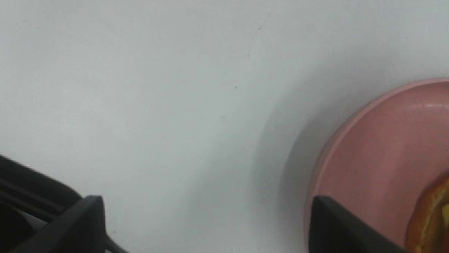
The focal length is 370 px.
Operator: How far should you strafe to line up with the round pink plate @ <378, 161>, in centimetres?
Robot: For the round pink plate @ <378, 161>: 12.7 centimetres to the right.
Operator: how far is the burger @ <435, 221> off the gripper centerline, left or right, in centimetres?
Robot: 15.1 centimetres to the right, roughly.
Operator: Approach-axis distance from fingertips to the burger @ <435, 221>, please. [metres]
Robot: It's 0.106 metres.
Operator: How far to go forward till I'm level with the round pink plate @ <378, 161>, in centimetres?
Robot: That'd be 14.4 centimetres.
